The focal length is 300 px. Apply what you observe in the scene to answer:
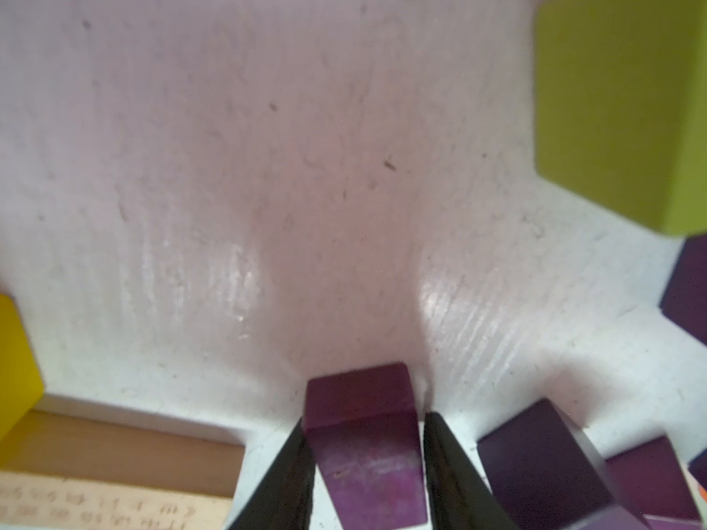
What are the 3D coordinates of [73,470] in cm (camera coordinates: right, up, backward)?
(-6.8, -4.7, -7.9)

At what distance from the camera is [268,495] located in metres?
0.065

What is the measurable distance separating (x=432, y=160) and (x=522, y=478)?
89 mm

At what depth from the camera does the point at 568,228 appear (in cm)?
6.9

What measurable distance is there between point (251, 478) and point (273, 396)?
39mm

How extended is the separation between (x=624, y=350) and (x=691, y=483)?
0.108 meters

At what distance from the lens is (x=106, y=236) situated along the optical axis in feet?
0.213

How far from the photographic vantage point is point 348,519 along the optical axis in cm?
9.3

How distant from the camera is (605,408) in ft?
0.331

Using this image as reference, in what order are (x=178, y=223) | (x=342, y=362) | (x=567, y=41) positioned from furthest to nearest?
1. (x=342, y=362)
2. (x=178, y=223)
3. (x=567, y=41)

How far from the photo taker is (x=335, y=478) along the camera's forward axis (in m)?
0.084

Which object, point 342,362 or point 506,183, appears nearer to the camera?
point 506,183

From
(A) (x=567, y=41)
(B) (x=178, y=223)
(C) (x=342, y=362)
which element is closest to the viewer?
(A) (x=567, y=41)

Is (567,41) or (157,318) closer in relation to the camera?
(567,41)

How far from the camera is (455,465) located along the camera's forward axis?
71 mm

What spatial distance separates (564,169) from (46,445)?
5.16 inches

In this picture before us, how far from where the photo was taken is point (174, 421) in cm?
9.1

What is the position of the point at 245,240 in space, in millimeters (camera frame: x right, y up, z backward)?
(-23, 5, -67)

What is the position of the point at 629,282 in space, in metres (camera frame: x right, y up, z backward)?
(0.073, -0.004, -0.077)

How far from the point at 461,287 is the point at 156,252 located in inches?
2.74

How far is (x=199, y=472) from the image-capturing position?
0.290 feet
